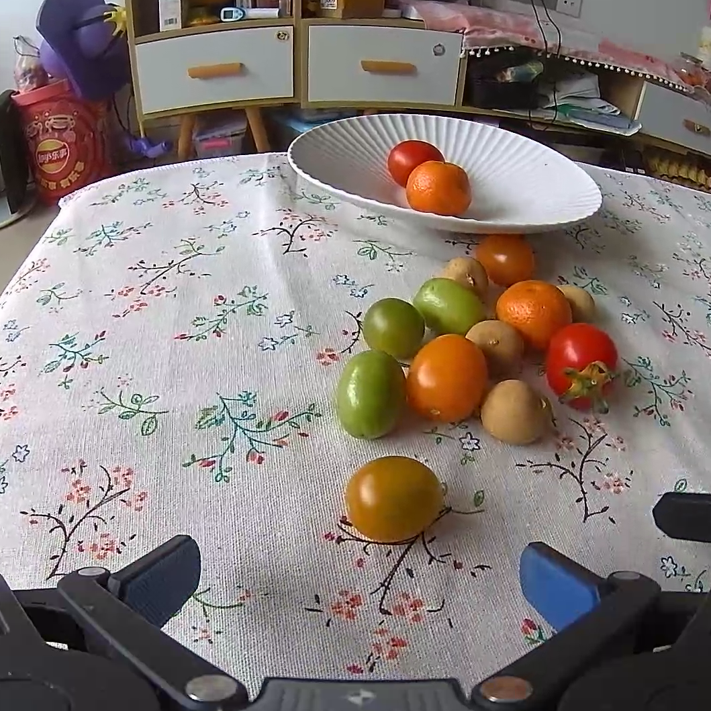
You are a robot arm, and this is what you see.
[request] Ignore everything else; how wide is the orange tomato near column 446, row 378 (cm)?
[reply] 3.1 cm
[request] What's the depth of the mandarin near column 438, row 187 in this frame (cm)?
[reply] 26.0 cm
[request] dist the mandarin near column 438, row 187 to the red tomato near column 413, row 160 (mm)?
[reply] 49 mm
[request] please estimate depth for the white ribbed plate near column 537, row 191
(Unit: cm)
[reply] 29.7 cm
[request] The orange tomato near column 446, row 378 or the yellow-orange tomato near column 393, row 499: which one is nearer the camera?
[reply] The yellow-orange tomato
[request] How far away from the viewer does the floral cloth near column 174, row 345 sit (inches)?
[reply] 8.5 in
